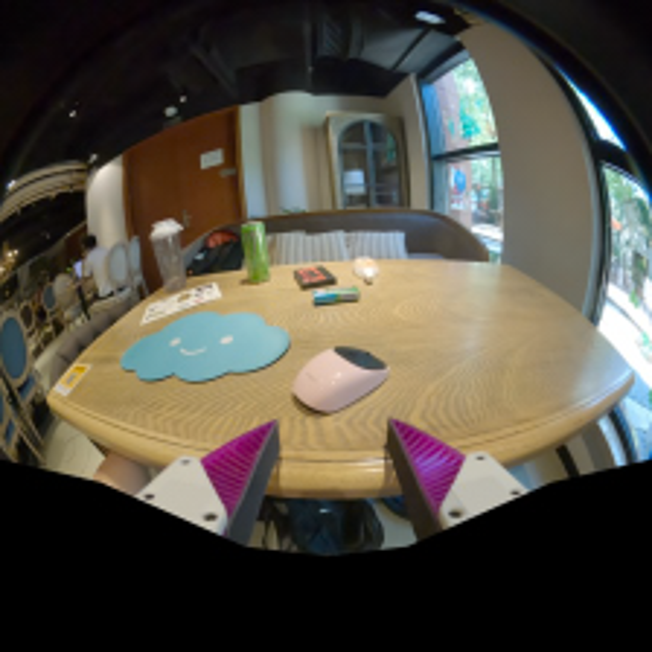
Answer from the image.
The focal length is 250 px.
Determine whether pixel (472, 397) or pixel (196, 179) is closer to the camera.

Pretty sure it's pixel (472, 397).

I need to know which of pixel (283, 245) and pixel (240, 141) is farther from the camera.

Looks like pixel (240, 141).

What's the camera depth reading for pixel (344, 362) in meters? Roughly is fine.

I'd say 0.26 m.

Answer this for the image: pixel (429, 490) closer to the camera than pixel (167, 435)?

Yes.

